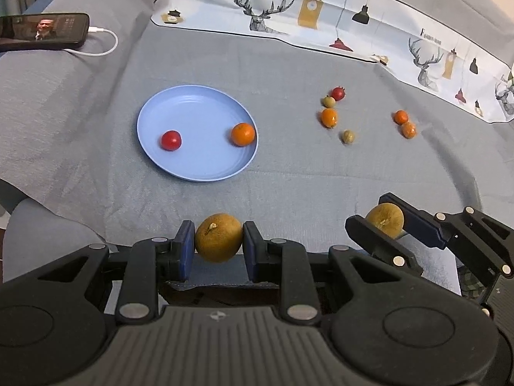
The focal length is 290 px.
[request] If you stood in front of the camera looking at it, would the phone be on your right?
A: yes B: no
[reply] A
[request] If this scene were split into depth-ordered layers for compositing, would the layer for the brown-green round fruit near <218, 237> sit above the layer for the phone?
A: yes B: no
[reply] A
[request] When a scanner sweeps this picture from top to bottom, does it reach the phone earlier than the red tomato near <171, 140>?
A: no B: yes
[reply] B
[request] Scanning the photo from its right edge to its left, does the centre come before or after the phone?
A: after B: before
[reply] B
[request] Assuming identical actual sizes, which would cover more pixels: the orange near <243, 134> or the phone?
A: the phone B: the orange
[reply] A
